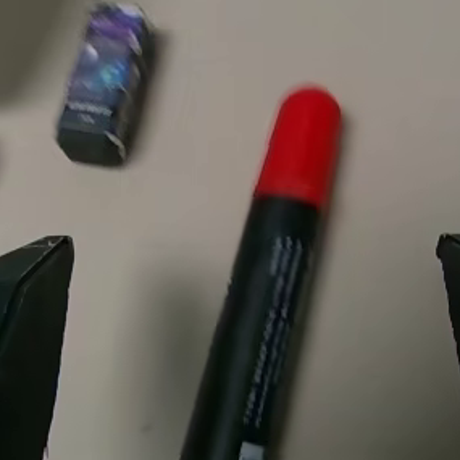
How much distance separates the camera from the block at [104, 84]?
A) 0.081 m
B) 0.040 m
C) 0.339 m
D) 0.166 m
D
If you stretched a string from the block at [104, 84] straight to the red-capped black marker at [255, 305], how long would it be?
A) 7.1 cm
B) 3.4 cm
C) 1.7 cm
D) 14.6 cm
A
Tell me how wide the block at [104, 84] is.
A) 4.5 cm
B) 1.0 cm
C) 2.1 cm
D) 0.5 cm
C
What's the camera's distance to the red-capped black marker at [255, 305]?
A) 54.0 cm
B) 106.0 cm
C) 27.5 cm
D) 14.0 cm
D
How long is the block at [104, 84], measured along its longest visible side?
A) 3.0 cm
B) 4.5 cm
B
